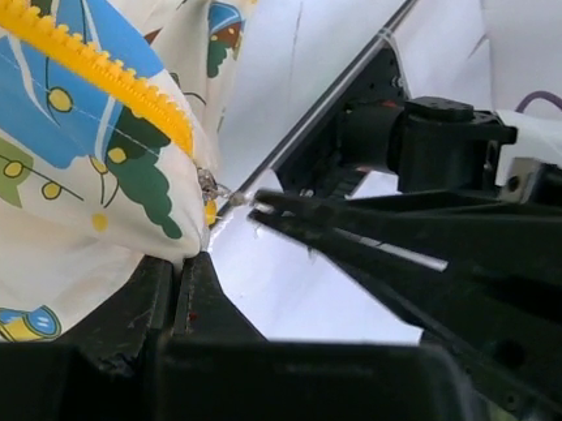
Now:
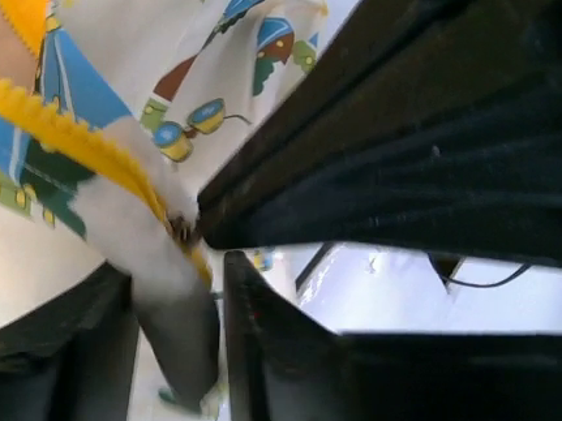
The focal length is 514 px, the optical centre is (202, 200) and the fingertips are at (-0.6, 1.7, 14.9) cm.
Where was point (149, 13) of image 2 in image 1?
out of view
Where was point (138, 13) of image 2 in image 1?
out of view
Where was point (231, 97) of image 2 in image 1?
[185, 73]
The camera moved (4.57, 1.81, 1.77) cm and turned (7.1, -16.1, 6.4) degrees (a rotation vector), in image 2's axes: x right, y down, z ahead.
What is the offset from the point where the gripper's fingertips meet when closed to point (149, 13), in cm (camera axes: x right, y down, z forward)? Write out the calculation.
In image 1: out of view, so can't triangulate
Estimated depth ≈ 20.6 cm
Right of the camera = (x − centre x) × depth / focal length = (149 − 202) × 20.6 / 514 = -2.1 cm
Down from the camera = (y − centre y) × depth / focal length = (13 − 200) × 20.6 / 514 = -7.5 cm
Offset = (right, down, depth) − fingertips = (-2.1, -7.5, 20.6) − (-0.6, 1.7, 14.9) = (-1.5, -9.2, 5.7) cm
Is that point where the fingertips would close? no
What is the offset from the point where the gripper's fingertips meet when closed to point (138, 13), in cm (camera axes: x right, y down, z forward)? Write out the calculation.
In image 1: out of view, so can't triangulate
Estimated depth ≈ 20.1 cm
Right of the camera = (x − centre x) × depth / focal length = (138 − 202) × 20.1 / 514 = -2.5 cm
Down from the camera = (y − centre y) × depth / focal length = (13 − 200) × 20.1 / 514 = -7.3 cm
Offset = (right, down, depth) − fingertips = (-2.5, -7.3, 20.1) − (-0.6, 1.7, 14.9) = (-1.9, -9.0, 5.2) cm
Is that point where the fingertips would close? no
